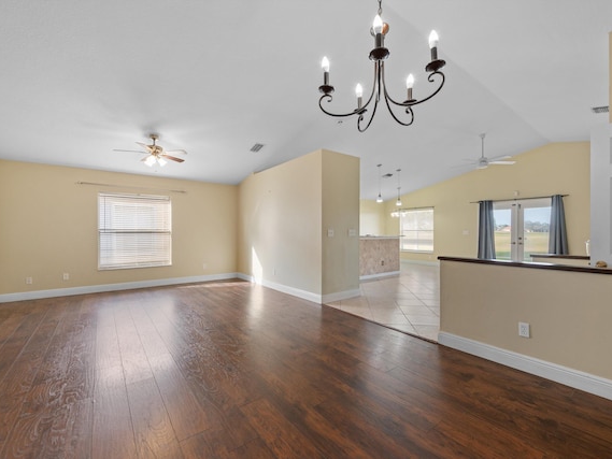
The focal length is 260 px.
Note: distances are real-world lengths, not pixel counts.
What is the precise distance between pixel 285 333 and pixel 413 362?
1453mm

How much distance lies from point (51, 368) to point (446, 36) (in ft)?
16.3

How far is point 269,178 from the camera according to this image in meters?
5.76

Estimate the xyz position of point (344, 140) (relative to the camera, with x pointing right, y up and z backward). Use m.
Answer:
(0.76, 1.75, -5.11)

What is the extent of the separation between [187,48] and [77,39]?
943 mm

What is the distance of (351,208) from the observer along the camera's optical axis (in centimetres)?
491

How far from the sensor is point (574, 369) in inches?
80.5

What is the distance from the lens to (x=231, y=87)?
132 inches

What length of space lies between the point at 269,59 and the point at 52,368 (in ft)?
12.4

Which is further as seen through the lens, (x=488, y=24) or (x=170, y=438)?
(x=488, y=24)

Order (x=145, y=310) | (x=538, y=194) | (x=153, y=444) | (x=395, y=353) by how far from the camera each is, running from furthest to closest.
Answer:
(x=538, y=194)
(x=145, y=310)
(x=395, y=353)
(x=153, y=444)

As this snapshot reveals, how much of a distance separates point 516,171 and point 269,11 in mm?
7690

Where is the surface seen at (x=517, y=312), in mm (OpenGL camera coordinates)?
(1897, -742, -2334)

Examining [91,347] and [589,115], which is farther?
[589,115]

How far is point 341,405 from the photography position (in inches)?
72.3

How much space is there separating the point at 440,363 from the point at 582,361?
3.30 ft

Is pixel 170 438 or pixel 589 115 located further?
pixel 589 115

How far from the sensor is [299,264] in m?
4.94

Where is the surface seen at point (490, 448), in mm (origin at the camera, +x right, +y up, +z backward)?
(1029, -1221, -1450)

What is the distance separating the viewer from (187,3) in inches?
89.7

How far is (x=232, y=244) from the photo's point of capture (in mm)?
7094

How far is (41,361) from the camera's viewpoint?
2.48 metres

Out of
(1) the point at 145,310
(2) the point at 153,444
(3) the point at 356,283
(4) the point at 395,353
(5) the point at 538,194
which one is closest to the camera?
(2) the point at 153,444
